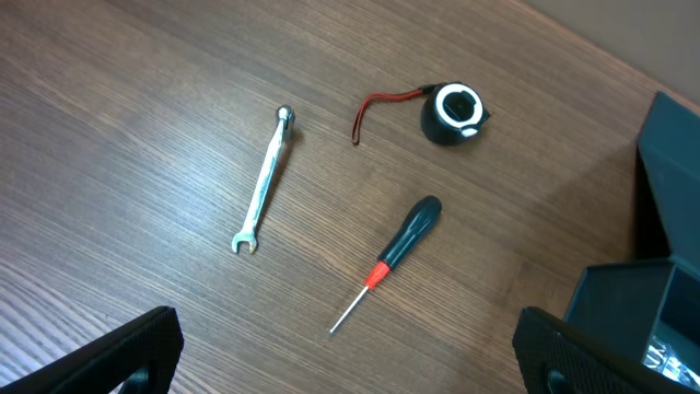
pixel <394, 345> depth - 29.2 centimetres
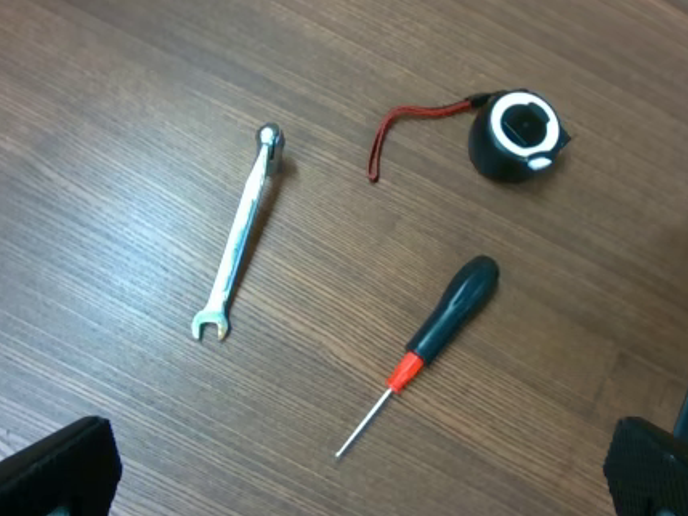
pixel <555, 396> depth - 30.9 centimetres
